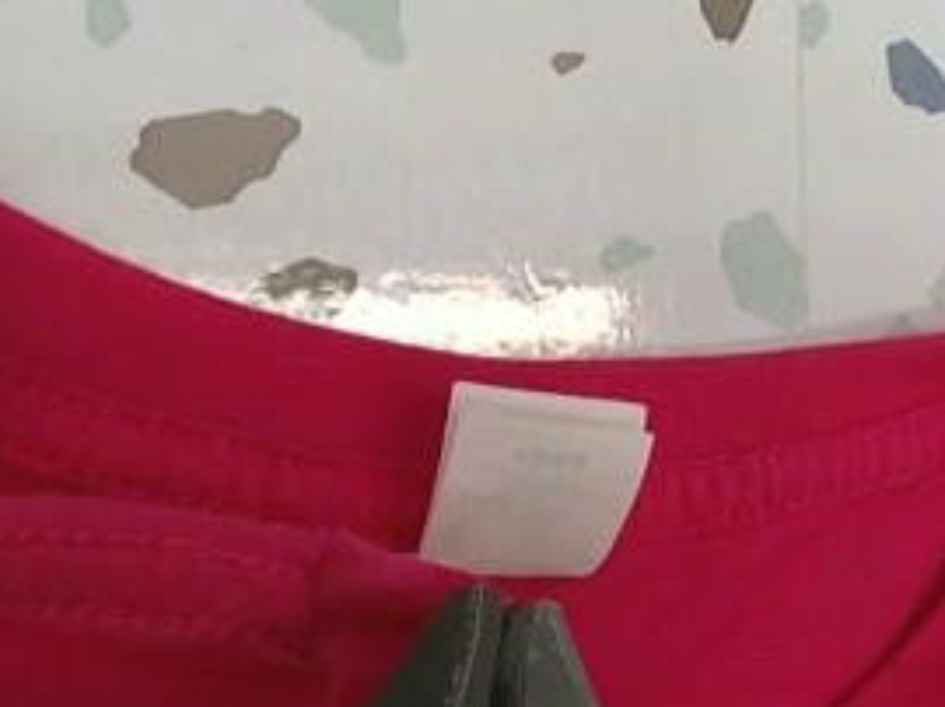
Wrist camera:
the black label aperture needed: can't see any black label
required jaw opening for the white neck label: 2.5 cm
